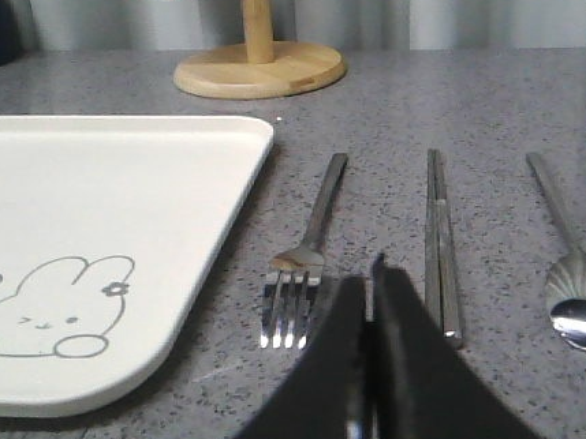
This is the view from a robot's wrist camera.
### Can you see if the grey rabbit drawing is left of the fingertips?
Yes

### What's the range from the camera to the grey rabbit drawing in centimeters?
28.4cm

